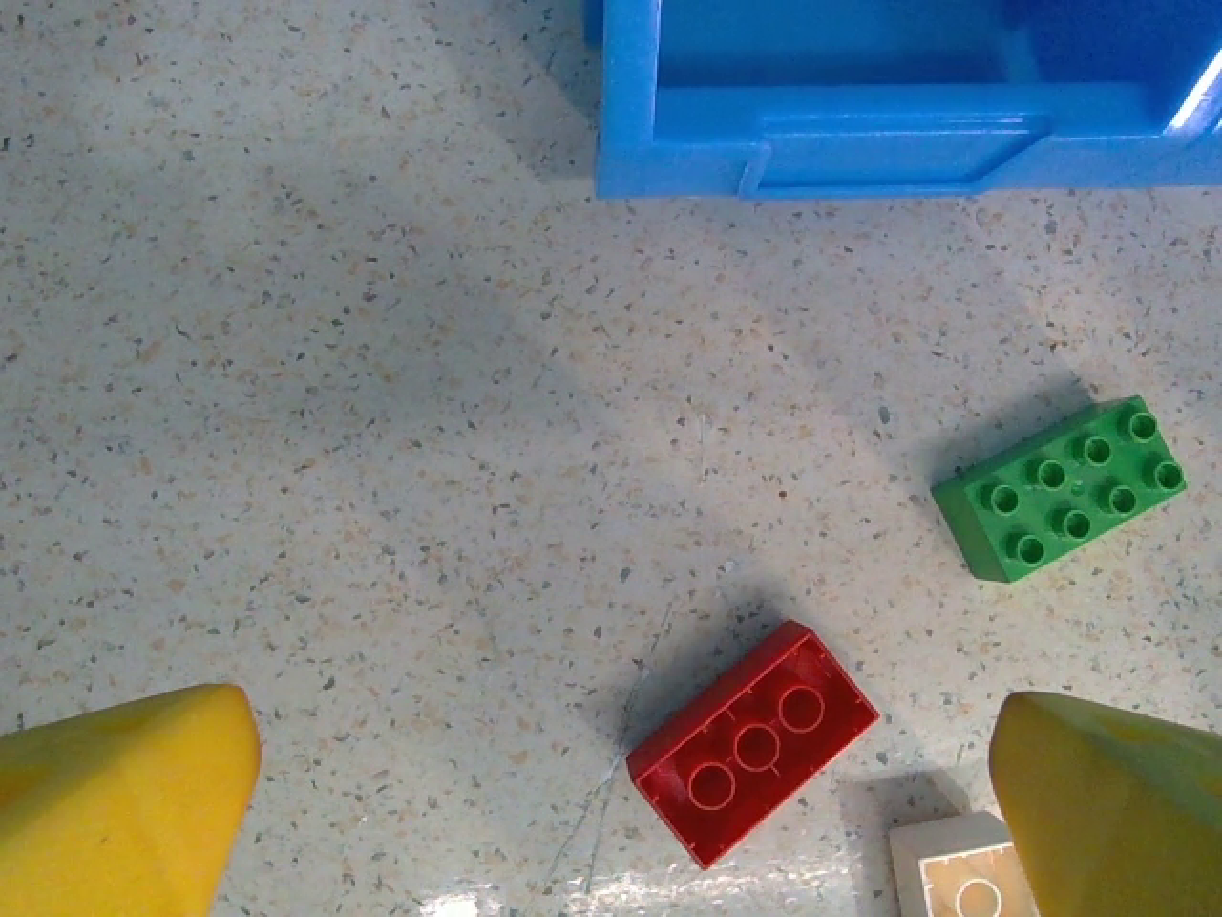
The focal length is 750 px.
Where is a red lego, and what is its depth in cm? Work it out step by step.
Pixel: (753, 744)
Opposite edges: (661, 818), (839, 665)
Size in pixels = sqrt((839 - 661)^2 + (818 - 665)^2) = 235 px
Actual size ≈ 6.3 cm
Distance from the camera = focal length * actual size / size in pixels = 750 * 6.3 / 235 = 20.1 cm
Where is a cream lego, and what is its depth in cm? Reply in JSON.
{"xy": [965, 870], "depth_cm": 20.3}
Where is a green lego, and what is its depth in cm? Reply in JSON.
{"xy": [1058, 488], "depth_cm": 21.0}
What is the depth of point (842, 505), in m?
0.229
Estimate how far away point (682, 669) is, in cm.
22.2
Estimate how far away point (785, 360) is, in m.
0.231
